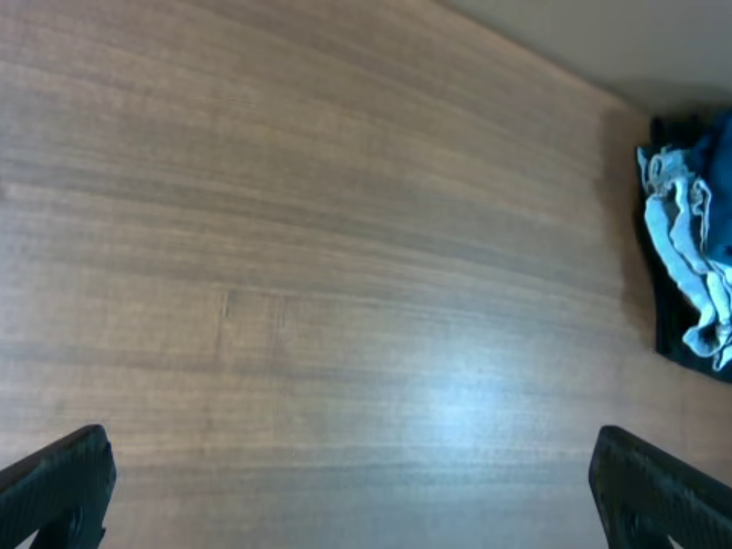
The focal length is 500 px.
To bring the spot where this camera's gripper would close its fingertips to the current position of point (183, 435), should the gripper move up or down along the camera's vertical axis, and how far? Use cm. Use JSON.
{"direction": "down", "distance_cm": 5.5}

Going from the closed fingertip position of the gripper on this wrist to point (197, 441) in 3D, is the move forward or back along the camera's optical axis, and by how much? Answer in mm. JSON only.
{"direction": "forward", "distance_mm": 178}

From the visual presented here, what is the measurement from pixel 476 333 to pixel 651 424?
0.231 m

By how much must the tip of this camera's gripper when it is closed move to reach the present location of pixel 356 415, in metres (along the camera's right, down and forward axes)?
(-0.004, 0.059, 0.229)

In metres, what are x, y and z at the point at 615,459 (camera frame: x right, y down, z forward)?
(0.044, 0.033, 0.088)

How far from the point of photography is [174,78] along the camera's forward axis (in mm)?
304

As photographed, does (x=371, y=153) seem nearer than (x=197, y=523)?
No

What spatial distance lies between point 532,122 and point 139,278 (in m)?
0.374

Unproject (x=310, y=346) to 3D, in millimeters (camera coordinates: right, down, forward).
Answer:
(-36, 46, 317)

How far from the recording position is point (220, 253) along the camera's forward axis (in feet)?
0.981

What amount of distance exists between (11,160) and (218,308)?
13.2 centimetres

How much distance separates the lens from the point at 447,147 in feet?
1.338

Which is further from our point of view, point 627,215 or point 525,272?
point 627,215

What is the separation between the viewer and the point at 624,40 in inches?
18.54

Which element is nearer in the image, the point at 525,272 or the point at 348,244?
the point at 348,244

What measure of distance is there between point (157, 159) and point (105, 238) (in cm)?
5.7

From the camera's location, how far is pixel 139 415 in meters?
0.261

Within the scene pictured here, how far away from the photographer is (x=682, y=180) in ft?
1.583

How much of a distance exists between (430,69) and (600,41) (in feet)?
0.616

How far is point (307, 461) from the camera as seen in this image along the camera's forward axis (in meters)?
0.303

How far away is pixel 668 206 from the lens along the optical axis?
48.7 centimetres

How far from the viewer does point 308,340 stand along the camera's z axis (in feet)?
1.042

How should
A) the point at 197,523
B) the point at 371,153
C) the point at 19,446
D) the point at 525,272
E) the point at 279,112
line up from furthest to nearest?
1. the point at 525,272
2. the point at 371,153
3. the point at 279,112
4. the point at 197,523
5. the point at 19,446

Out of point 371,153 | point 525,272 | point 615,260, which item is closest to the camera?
point 371,153

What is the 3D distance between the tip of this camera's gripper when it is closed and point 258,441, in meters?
0.214

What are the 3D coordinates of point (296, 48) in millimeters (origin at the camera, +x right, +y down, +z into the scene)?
(-50, -162, 353)

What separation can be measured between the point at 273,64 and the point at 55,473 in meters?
0.318
